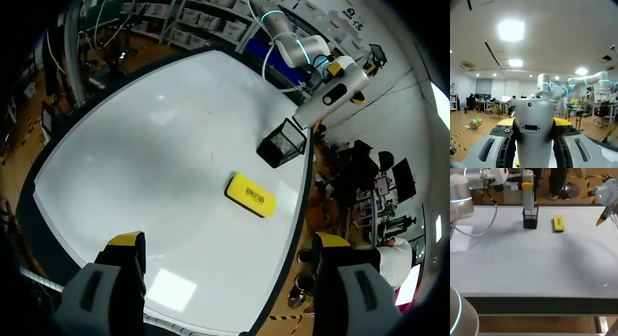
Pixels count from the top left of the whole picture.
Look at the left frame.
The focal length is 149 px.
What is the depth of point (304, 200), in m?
0.39
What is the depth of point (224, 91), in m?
0.42
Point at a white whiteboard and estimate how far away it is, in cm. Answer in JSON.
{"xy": [140, 153], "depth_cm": 24.7}
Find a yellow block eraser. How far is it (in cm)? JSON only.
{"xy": [252, 195], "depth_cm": 28.9}
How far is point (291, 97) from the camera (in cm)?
63.8
